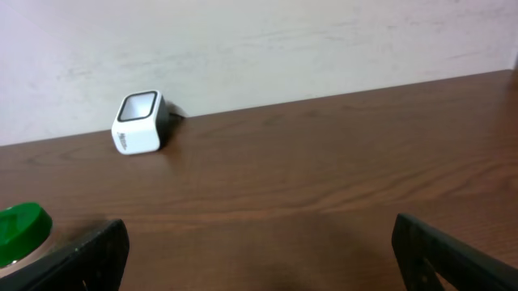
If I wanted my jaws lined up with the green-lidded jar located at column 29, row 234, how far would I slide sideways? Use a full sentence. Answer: The lateral offset of the green-lidded jar located at column 29, row 234 from the gripper fingertips is 21.4 centimetres to the left.
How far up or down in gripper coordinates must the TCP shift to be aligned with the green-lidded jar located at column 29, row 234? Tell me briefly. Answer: Move the gripper 10.8 centimetres down.
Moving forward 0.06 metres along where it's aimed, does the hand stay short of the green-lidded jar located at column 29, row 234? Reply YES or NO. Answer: YES
